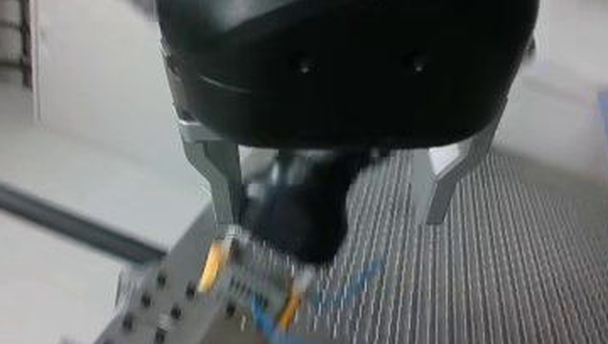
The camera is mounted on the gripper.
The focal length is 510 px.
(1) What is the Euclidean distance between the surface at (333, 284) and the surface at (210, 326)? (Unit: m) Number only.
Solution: 0.15
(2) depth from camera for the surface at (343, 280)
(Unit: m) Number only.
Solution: 0.56
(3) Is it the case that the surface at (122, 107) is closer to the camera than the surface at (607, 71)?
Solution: No.
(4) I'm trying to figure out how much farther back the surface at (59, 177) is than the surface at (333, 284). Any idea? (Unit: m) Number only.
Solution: 1.12
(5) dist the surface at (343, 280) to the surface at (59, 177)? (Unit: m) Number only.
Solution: 1.40
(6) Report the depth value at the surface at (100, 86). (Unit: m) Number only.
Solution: 1.75
